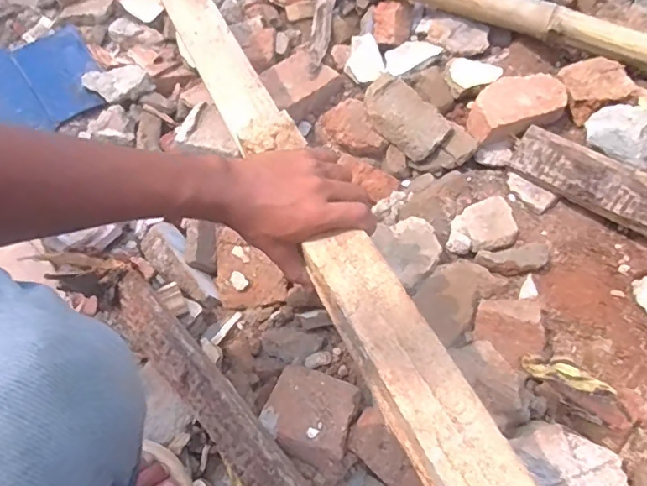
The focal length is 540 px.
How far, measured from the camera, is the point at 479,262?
25.88 inches

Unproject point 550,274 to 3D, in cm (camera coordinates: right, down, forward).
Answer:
(28.4, 4.0, 66.4)

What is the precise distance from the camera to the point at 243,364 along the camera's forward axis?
62.0 centimetres

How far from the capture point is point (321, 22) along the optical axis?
0.818 m

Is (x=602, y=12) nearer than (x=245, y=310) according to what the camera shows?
No

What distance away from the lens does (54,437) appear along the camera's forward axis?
6.87 inches

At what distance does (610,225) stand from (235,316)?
0.494 meters

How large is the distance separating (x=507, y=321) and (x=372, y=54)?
1.463ft

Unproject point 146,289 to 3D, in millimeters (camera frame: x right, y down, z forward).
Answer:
(-187, 49, 568)

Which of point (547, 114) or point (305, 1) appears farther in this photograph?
point (305, 1)

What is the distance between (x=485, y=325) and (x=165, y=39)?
2.071 ft

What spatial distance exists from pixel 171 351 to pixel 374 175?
33.7 cm

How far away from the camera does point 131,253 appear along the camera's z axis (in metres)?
0.666

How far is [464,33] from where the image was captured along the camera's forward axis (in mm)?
798

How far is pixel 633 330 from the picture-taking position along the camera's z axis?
2.101 ft

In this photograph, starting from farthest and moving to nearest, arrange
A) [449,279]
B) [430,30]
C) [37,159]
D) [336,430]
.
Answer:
[430,30] > [449,279] > [336,430] > [37,159]

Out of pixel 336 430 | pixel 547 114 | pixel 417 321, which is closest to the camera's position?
pixel 417 321

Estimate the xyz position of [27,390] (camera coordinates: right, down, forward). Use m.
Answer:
(-0.096, 0.048, 0.175)

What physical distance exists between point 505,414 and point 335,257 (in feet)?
0.922

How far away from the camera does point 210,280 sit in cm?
67.5

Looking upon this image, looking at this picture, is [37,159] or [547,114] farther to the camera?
[547,114]

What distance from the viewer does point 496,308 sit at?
621mm

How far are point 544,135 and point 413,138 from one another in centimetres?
16.9
